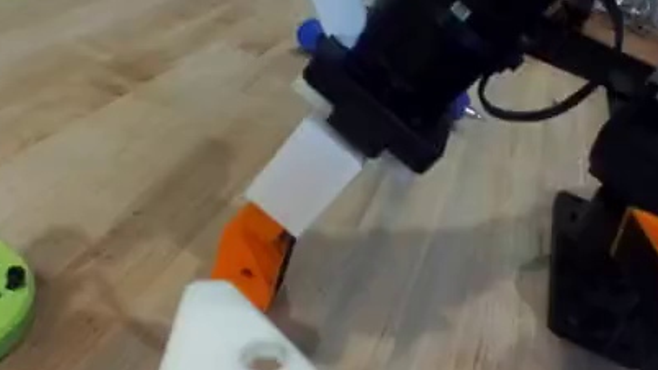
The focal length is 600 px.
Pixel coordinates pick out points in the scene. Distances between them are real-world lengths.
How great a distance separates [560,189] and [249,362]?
540mm

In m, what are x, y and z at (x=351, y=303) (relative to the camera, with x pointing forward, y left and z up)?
(0.384, -0.014, -0.077)

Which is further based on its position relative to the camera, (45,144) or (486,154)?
(486,154)

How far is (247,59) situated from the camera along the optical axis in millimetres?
628

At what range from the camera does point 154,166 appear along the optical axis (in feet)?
1.449

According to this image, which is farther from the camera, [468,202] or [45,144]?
[468,202]

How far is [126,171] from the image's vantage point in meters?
0.429

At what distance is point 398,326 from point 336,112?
0.189m

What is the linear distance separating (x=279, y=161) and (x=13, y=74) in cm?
33.0

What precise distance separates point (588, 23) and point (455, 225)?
1.482m

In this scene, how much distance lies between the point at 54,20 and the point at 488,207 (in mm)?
441

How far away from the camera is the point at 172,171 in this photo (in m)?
0.444

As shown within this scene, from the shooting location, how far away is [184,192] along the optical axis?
16.79 inches

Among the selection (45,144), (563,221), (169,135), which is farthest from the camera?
(563,221)

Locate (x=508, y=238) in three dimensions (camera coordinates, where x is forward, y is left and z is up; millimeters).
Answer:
(497, -151, -45)

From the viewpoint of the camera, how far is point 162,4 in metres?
0.677

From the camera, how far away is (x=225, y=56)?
2.023ft

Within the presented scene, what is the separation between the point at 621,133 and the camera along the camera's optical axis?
41.8 cm

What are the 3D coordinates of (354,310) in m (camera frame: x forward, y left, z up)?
(0.381, -0.016, -0.081)

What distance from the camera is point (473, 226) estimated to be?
49.7 cm

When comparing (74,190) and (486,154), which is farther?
(486,154)

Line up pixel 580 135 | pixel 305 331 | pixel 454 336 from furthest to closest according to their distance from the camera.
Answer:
1. pixel 580 135
2. pixel 454 336
3. pixel 305 331

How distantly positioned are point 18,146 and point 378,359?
0.935 ft
